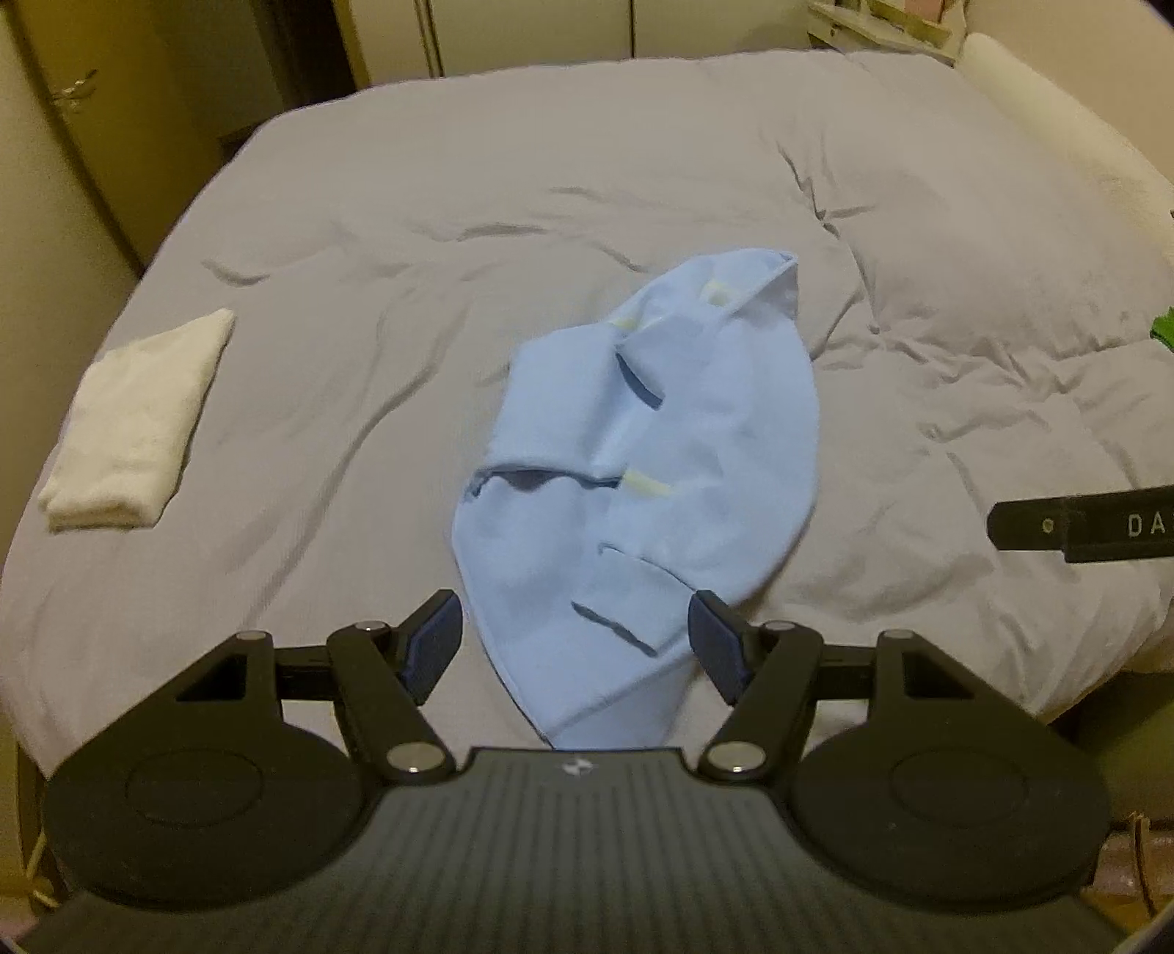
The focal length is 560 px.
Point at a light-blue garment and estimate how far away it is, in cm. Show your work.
Position in the image: (646, 472)
Edge pixels: (493, 433), (792, 545)
Span in the image = √((792 - 493)² + (545 - 433)²) = 319 px
Physical span ≈ 25.0 cm
Depth = focal length · physical span / span in the image = 560 · 25.0 / 319 = 43.9 cm
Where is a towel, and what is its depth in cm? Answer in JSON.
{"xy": [140, 398], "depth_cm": 49.0}
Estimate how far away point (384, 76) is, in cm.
147.4
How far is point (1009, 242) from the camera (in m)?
0.55
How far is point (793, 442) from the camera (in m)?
0.43
